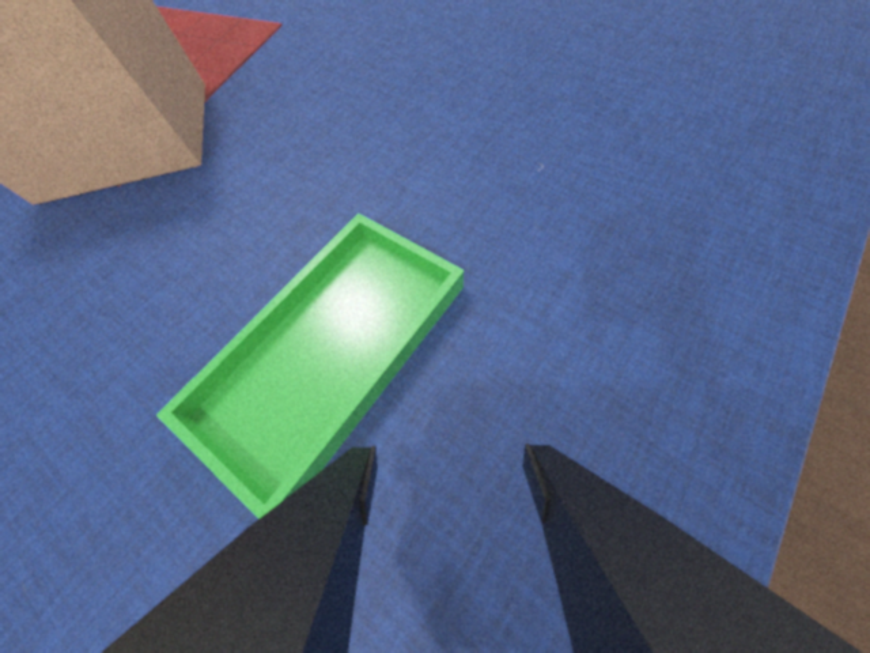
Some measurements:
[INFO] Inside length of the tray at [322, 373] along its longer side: 122 millimetres
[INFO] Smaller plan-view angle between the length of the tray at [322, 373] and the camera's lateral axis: 54°
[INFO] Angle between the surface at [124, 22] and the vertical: 0°
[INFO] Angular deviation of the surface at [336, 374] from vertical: 90°
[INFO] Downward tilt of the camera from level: 64°
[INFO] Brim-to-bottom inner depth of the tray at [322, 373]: 11 millimetres
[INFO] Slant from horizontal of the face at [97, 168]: 90°
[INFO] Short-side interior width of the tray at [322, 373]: 59 millimetres
